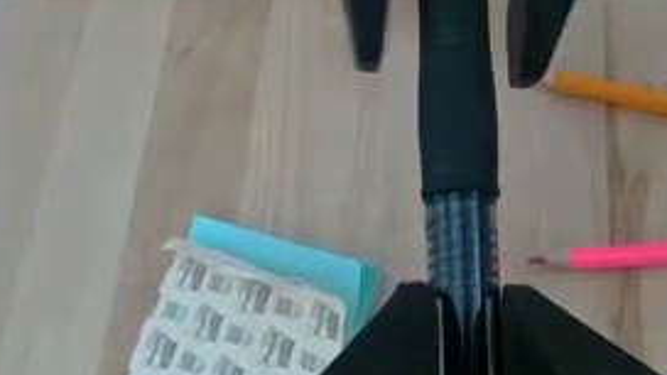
(1) the depth at the surface at (636, 285)? No need to be exact. Tell me briefly.
Solution: Looks like 10 inches.
(2) Is the surface at (459, 327) located more distant from the camera compared to the surface at (575, 302)? Write 1 for yes and 0 for no.
Solution: 0
(3) Give the range difference of the surface at (261, 13) relative to the black pen near (452, 106). No need to be exact. Tell me briefly.
Solution: The surface at (261, 13) is 10 inches farther back.
